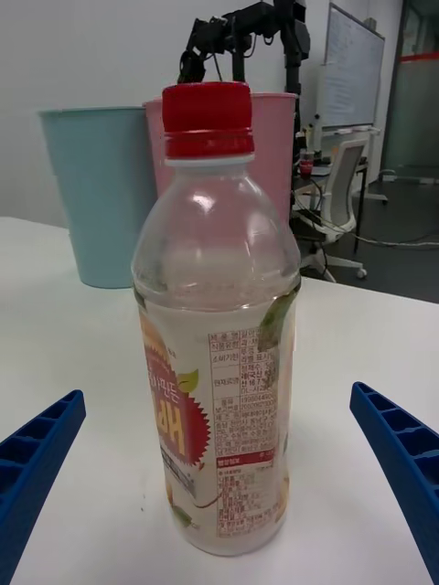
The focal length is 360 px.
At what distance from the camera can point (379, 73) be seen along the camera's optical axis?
4.021 meters

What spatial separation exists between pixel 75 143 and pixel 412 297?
2244 mm

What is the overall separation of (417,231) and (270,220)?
12.558ft

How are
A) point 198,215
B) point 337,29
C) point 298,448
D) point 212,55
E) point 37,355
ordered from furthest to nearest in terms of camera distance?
point 337,29 → point 212,55 → point 37,355 → point 298,448 → point 198,215

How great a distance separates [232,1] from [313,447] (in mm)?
2819

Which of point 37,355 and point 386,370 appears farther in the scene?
point 37,355

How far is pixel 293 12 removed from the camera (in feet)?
2.501

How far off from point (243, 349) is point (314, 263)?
244.2 centimetres

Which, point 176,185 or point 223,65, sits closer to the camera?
point 176,185

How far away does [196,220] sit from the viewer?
119mm

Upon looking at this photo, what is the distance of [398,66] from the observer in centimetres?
547.2

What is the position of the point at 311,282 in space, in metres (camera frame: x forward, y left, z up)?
(0.478, -0.127, 0.017)

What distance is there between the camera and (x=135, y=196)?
0.446 metres

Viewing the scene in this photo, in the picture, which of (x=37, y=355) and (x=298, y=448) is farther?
(x=37, y=355)

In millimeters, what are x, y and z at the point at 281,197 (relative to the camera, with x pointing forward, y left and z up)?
(376, -69, 102)

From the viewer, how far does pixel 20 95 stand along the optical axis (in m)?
1.392

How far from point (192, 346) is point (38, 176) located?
66.08 inches

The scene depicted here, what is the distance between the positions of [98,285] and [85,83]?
1.515 meters

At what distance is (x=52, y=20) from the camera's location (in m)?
1.426

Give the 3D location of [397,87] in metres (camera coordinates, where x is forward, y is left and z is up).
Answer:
(5.601, -2.871, 3.297)

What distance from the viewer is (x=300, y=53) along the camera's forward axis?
80.0 cm

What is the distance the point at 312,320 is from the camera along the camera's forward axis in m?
0.388

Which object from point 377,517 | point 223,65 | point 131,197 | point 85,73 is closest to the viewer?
point 377,517
